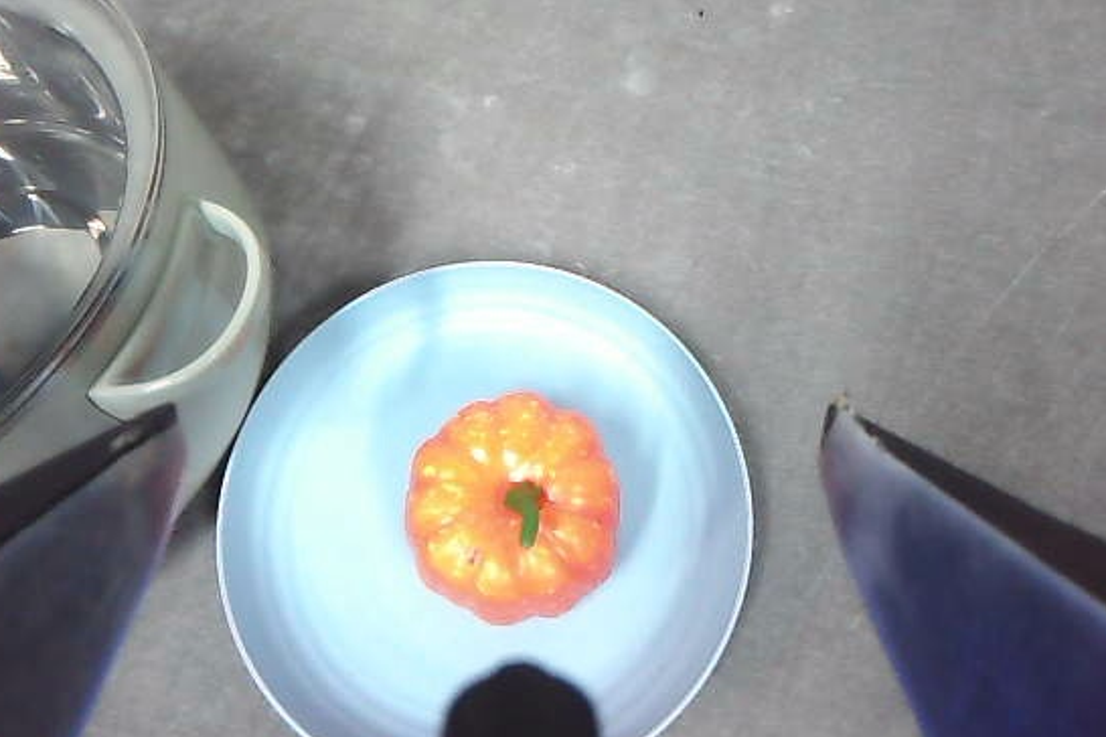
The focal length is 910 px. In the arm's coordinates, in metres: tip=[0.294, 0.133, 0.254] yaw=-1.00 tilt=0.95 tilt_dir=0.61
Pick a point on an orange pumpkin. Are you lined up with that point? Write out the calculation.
Orange pumpkin: at (515, 493)
Going straight down, the gripper lands at: (530, 680)
Gap right in the image ≈ -0.004 m
Gap up in the image ≈ 0.049 m
Image right, in the arm's axes = (cos(yaw), sin(yaw)) = (cos(-1.00), sin(-1.00)) = (0.540, -0.841)
Image up, in the arm's axes = (-sin(yaw), cos(yaw)) = (0.841, 0.540)
Move = gap right × image right + gap up × image up = -0.004 × (0.540, -0.841) + 0.049 × (0.841, 0.540) = (0.039, 0.030) m
Goal = tip + move = (0.294, 0.133) + (0.039, 0.030) = (0.333, 0.163) m
Length of the move = √(0.039² + 0.030²) = 0.049 m
Lined up (within 0.02 m)? 0.049 ≥ 0.02, so no
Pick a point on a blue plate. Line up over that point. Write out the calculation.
Blue plate: at (353, 648)
Going straight down, the gripper lands at: (530, 680)
Gap right in the image ≈ -0.065 m
Gap up in the image ≈ 0.011 m
Image right, in the arm's axes = (cos(yaw), sin(yaw)) = (cos(-1.00), sin(-1.00)) = (0.540, -0.841)
Image up, in the arm's axes = (-sin(yaw), cos(yaw)) = (0.841, 0.540)
Move = gap right × image right + gap up × image up = -0.065 × (0.540, -0.841) + 0.011 × (0.841, 0.540) = (-0.026, 0.061) m
Goal = tip + move = (0.294, 0.133) + (-0.026, 0.061) = (0.268, 0.194) m
Length of the move = √((-0.026)² + 0.061²) = 0.066 m
Lined up to begin with (within 0.02 m)? 0.066 ≥ 0.02, so no
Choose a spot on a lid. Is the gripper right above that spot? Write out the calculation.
Lid: at (1, 142)
Going straight down, the gripper lands at: (530, 680)
Gap right in the image ≈ -0.219 m
Gap up in the image ≈ 0.197 m
Image right, in the arm's axes = (cos(yaw), sin(yaw)) = (cos(-1.00), sin(-1.00)) = (0.540, -0.841)
Image up, in the arm's axes = (-sin(yaw), cos(yaw)) = (0.841, 0.540)
Move = gap right × image right + gap up × image up = -0.219 × (0.540, -0.841) + 0.197 × (0.841, 0.540) = (0.047, 0.291) m
Goal = tip + move = (0.294, 0.133) + (0.047, 0.291) = (0.341, 0.424) m
Length of the move = √(0.047² + 0.291²) = 0.295 m
Lined up (within 0.02 m)? 0.295 ≥ 0.02, so no
